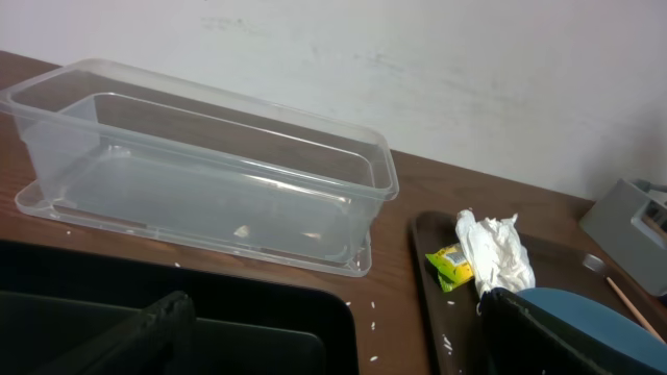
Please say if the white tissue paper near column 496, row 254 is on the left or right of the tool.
Right.
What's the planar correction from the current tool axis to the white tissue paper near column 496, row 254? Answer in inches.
Right 6.7 inches and down 5.8 inches.
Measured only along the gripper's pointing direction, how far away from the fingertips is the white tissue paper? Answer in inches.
8.6 inches.
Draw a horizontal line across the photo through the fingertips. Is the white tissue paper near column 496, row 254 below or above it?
Above.
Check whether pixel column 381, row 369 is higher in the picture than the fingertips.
No.
